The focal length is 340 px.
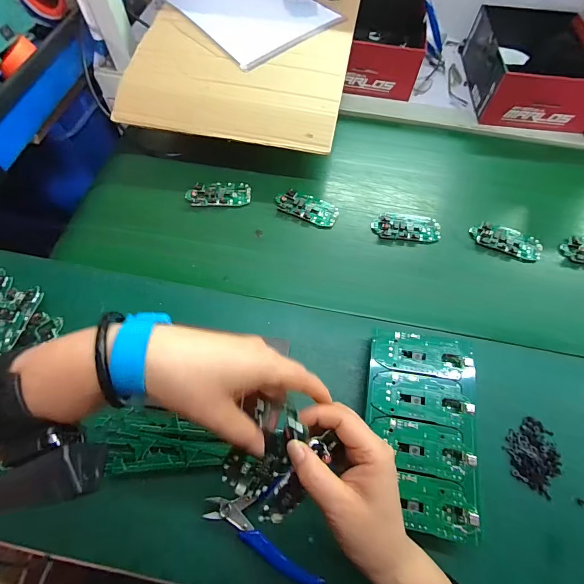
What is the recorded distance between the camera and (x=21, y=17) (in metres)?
0.56

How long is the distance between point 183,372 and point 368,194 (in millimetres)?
444

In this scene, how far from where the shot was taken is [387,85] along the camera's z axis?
0.64 metres

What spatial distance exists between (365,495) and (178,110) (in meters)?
0.56

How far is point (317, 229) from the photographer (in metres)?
0.51

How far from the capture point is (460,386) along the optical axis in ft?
1.18

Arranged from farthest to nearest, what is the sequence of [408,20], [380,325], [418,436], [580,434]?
[408,20]
[580,434]
[380,325]
[418,436]

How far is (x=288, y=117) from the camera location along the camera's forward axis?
1.718 ft

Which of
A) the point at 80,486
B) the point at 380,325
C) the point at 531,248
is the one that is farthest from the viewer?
the point at 531,248

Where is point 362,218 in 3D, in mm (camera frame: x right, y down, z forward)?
(109, -114, 522)

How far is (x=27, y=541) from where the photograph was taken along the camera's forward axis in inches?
11.88

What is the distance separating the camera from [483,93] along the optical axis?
64.0cm

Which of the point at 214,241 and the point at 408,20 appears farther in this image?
the point at 408,20

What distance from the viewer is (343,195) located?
545 millimetres

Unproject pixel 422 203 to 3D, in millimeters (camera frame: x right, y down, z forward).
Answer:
(212, -144, 547)

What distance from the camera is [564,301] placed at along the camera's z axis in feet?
1.73

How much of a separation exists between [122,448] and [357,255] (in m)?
0.38

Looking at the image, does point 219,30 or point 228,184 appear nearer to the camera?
point 228,184

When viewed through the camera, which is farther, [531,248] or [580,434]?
[580,434]

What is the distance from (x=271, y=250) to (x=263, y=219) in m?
0.06

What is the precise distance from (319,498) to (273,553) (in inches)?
5.64

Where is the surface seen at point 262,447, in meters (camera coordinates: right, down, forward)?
(-0.022, 0.115, 0.249)

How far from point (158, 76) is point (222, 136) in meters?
0.14
